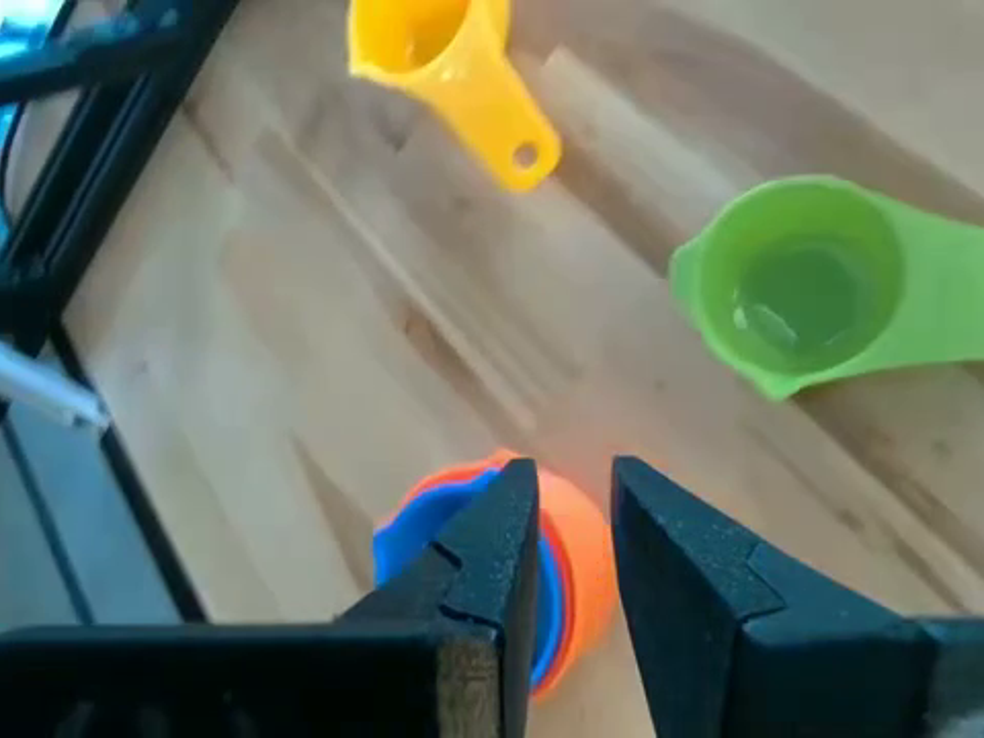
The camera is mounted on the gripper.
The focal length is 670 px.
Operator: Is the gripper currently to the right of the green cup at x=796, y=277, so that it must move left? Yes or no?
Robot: no
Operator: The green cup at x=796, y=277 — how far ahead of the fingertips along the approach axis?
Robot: I'd say 13.6 centimeters.
